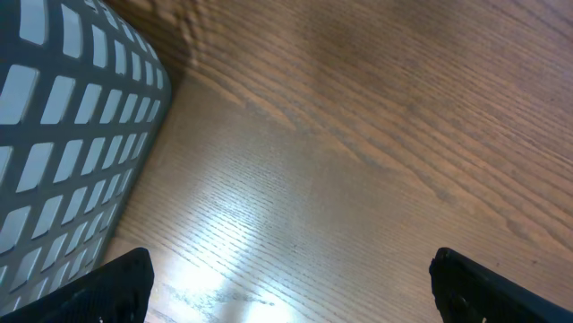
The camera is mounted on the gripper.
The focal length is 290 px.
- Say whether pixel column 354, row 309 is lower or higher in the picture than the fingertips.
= lower
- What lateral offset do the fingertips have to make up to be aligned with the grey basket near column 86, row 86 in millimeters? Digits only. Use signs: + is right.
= -107
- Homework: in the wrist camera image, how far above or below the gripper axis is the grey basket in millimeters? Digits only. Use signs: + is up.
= +41
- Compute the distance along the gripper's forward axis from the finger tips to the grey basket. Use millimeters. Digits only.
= 84
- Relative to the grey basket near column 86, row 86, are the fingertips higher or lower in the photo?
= lower
